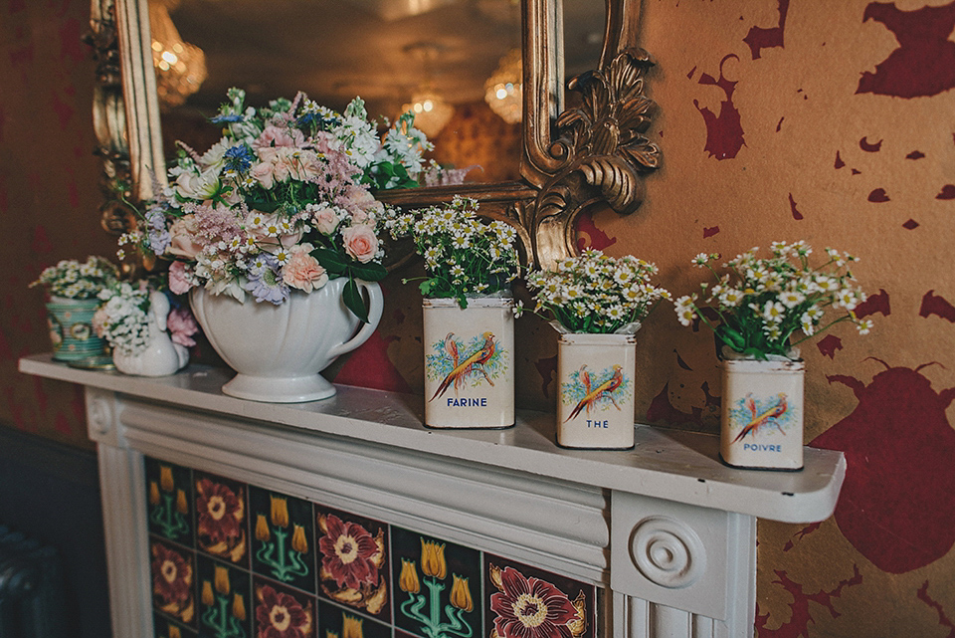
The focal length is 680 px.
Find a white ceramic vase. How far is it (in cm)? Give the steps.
Position in the image: (285, 339)
Endpoints: (215, 347), (376, 325)
Apparent size = √((376 - 215)² + (347 - 325)²) = 162 px
True size ≈ 22.4 cm
Distance = focal length · true size / apparent size = 680 · 22.4 / 162 = 94.0 cm
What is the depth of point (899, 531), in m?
0.694
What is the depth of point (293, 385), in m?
0.954
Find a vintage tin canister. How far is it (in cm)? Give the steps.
Position in the image: (469, 363)
Endpoints: (469, 298), (470, 427)
Apparent size = √((470 - 469)² + (427 - 298)²) = 129 px
True size ≈ 15.0 cm
Distance = focal length · true size / apparent size = 680 · 15.0 / 129 = 79.1 cm
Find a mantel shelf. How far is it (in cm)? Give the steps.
Position in the image: (456, 492)
Endpoints: (20, 366), (826, 516)
Apparent size = √((826 - 20)² + (516 - 366)²) = 820 px
True size ≈ 98.5 cm
Distance = focal length · true size / apparent size = 680 · 98.5 / 820 = 81.7 cm
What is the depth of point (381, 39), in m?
0.936
